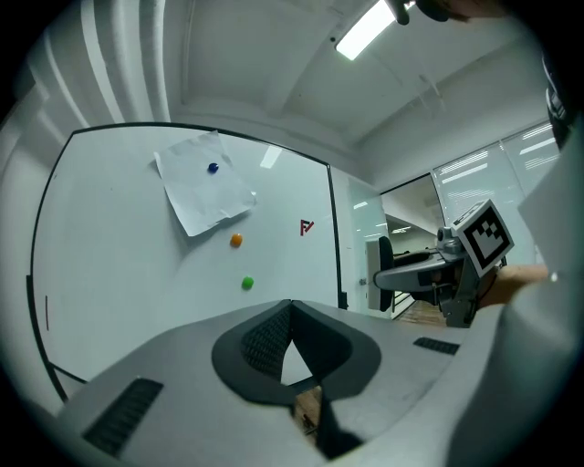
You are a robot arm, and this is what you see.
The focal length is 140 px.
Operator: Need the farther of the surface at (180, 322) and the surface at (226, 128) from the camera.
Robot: the surface at (226, 128)
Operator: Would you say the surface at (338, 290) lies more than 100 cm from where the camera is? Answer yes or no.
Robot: no
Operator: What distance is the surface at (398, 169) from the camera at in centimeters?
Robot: about 180.7 cm
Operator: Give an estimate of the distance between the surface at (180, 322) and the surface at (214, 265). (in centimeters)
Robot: about 17.6 cm
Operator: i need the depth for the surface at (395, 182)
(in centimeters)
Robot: about 189.6 cm
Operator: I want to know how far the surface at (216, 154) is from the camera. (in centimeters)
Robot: about 36.7 cm
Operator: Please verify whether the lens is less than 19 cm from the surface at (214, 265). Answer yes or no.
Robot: no
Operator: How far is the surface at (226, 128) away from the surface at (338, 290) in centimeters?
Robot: about 189.2 cm
